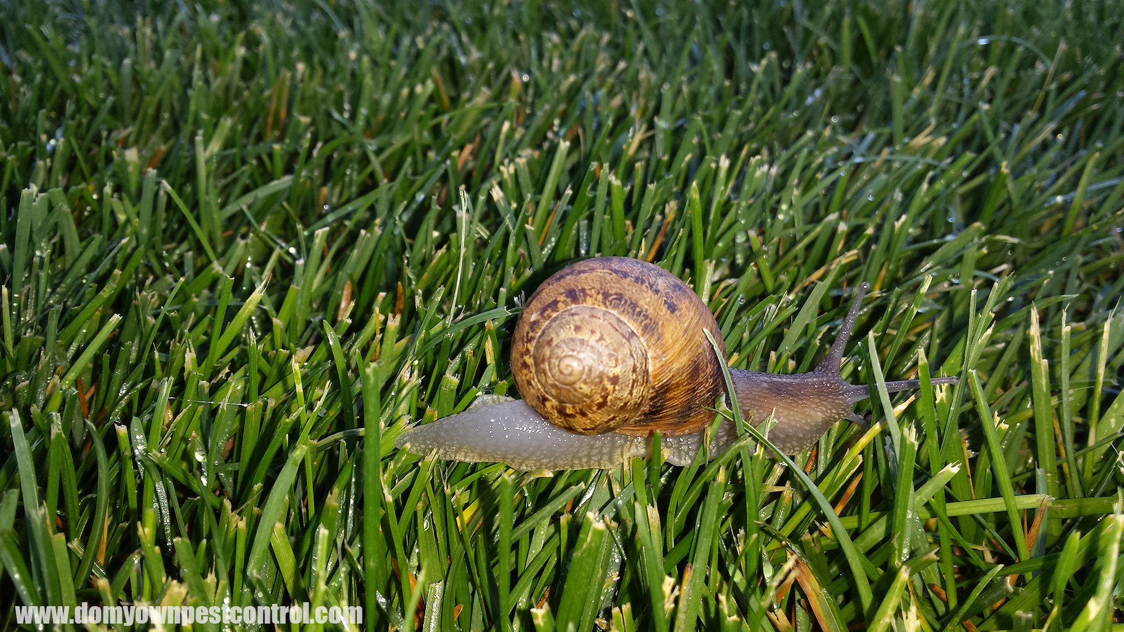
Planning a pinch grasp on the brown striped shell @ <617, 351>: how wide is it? 3.1cm
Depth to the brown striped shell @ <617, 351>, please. 14.5cm
